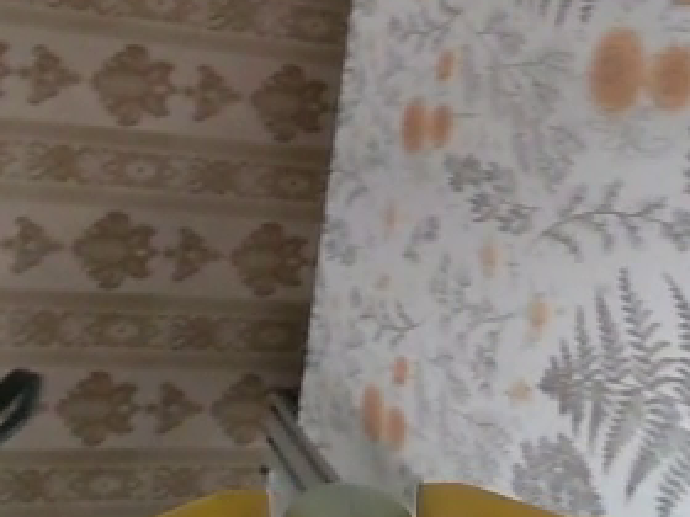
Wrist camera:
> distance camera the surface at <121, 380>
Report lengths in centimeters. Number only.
85.2
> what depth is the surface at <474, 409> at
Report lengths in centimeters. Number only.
55.8
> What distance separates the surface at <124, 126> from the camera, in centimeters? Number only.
79.9
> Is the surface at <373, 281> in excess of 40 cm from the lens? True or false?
True
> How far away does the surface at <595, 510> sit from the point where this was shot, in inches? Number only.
17.8
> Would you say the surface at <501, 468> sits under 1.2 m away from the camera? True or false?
True
